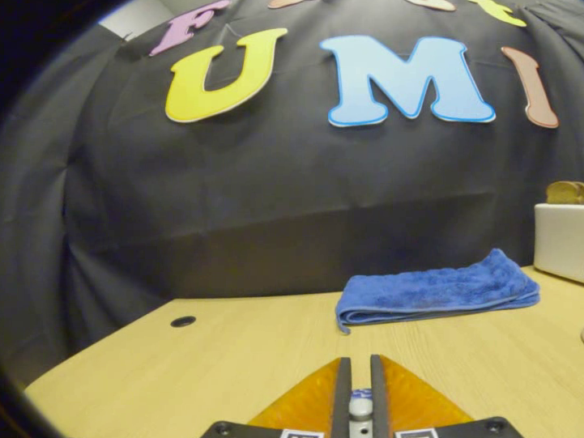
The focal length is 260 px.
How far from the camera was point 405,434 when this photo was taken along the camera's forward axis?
0.050 m

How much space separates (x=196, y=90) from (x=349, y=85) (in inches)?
15.08

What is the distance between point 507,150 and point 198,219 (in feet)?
2.411

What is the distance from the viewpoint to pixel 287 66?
1.733 feet

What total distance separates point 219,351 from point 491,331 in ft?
1.322

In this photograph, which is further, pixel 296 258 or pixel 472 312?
pixel 296 258

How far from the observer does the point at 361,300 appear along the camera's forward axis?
0.401 m

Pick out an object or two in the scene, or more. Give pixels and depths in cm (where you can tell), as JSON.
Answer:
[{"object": "white teapot lid", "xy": [360, 410], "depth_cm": 7.2}, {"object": "white toaster", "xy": [582, 243]}, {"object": "folded blue towel", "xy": [435, 291], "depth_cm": 36.1}, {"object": "wooden table", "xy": [201, 364], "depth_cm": 30.2}]

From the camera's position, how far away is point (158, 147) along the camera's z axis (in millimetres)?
580

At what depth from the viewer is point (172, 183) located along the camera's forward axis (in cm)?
57.8

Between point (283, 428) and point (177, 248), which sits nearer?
point (283, 428)

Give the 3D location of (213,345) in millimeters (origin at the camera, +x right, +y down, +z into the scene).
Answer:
(-141, 224, 365)

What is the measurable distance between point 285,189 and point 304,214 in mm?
72

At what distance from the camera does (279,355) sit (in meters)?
0.313

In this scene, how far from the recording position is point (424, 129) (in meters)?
0.469

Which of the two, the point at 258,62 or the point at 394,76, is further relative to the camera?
the point at 258,62

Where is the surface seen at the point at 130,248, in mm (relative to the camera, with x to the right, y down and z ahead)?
(-456, 71, 616)

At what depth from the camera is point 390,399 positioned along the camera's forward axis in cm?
7.6
